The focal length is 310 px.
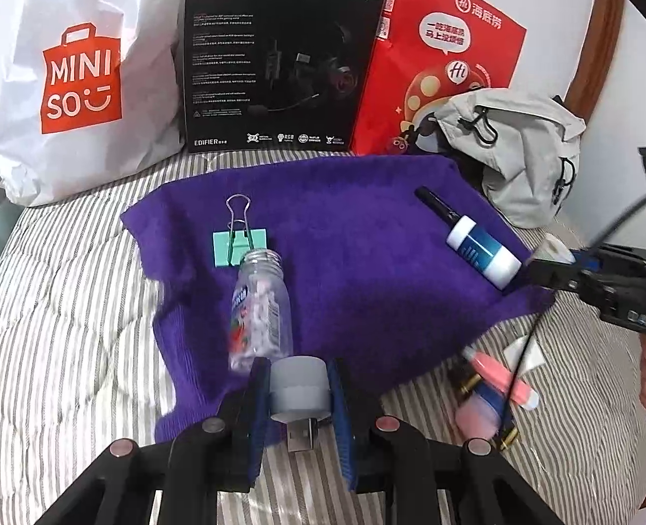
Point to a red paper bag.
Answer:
(443,58)

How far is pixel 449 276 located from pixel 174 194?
0.838 feet

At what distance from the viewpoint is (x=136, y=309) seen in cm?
19.5

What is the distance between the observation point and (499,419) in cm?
15.8

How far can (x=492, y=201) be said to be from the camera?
1.228 feet

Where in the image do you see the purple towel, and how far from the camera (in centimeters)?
(353, 262), 25.5 centimeters

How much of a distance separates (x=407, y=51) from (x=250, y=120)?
0.672ft

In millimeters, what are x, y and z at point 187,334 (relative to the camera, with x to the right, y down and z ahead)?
(-75, 39, 154)

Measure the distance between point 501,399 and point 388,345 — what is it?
0.092 m

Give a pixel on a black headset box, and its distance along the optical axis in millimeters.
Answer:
[279,63], 282 millimeters

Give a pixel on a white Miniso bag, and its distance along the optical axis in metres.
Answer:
(80, 78), 0.164 metres

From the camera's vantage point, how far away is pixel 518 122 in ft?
0.951

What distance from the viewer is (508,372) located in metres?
0.202

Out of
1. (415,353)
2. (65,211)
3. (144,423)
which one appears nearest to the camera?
(144,423)

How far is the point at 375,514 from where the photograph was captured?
13.2 cm

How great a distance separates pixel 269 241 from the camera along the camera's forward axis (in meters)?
0.254

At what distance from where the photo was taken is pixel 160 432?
0.111 metres

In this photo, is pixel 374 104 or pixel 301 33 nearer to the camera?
pixel 301 33

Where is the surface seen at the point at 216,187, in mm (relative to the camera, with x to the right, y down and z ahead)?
(-93, -68, 253)

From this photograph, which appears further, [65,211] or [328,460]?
[65,211]

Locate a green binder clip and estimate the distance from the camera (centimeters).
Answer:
(238,245), 22.6 centimeters

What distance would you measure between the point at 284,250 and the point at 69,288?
191 mm

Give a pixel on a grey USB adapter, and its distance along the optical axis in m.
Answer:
[299,386], 0.100 m
